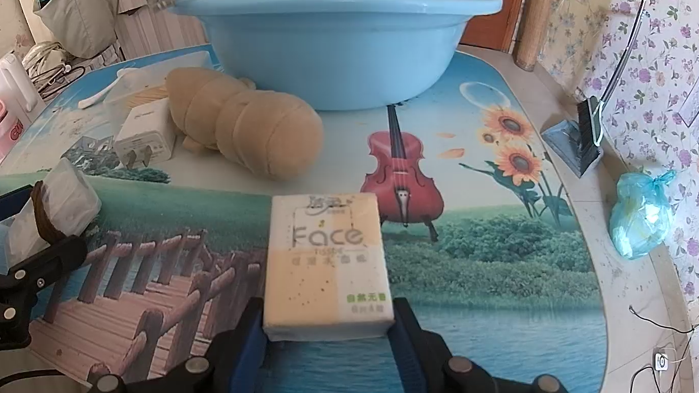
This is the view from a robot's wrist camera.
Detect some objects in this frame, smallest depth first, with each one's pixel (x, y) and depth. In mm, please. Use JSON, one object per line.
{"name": "white small box", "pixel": [327, 278], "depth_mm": 110}
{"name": "beige plush toy", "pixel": [274, 135], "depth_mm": 133}
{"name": "white small box", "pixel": [147, 134], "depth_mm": 165}

